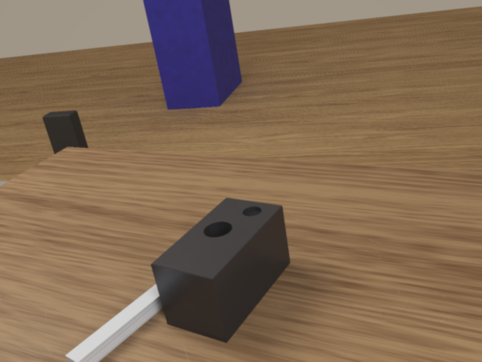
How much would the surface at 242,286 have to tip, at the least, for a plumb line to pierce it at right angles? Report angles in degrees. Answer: 90
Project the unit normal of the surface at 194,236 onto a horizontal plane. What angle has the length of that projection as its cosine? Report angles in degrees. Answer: 90
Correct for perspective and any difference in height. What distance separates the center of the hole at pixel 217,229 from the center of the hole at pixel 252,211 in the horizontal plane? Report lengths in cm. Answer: 3.1
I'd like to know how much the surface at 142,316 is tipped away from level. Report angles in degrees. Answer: 90
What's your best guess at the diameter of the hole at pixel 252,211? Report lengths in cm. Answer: 1.4
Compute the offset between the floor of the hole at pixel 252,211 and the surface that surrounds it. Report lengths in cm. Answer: 0.4
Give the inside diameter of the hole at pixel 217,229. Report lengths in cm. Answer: 2.1
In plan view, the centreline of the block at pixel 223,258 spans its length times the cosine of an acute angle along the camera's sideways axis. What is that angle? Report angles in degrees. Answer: 59
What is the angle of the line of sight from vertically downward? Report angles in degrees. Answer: 65
